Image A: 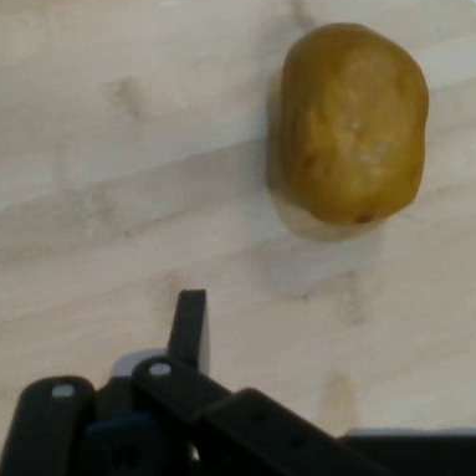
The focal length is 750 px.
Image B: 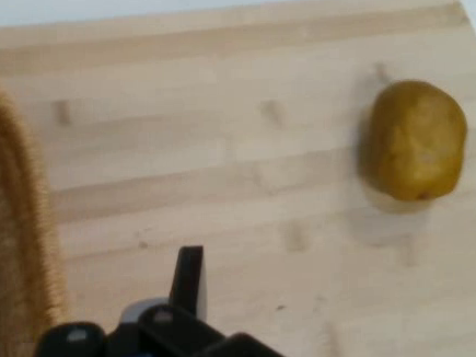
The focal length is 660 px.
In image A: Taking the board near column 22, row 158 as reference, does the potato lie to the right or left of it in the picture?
Right.
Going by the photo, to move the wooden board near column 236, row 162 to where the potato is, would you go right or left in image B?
Right.
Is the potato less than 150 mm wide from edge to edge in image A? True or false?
True.
